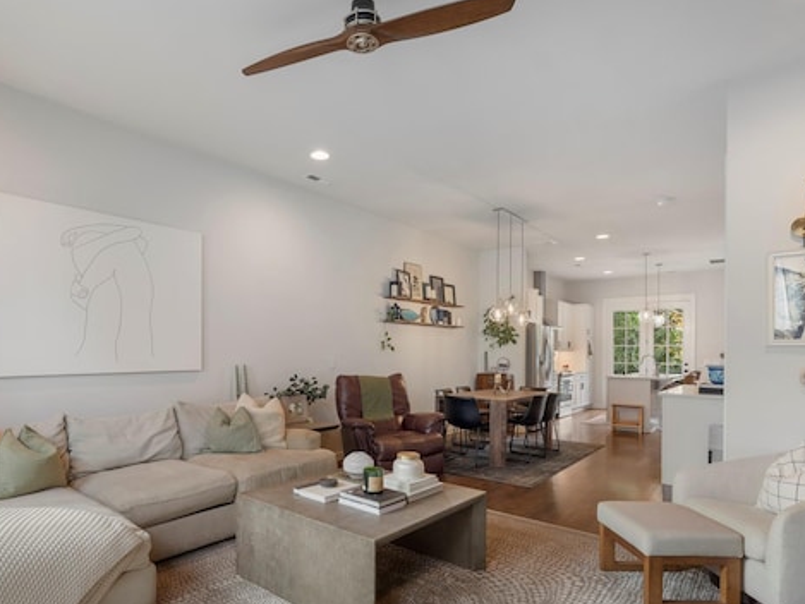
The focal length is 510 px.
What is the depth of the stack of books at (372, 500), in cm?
254.1
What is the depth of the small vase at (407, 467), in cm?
277.1
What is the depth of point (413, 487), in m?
2.738
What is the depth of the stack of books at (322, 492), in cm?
270.9
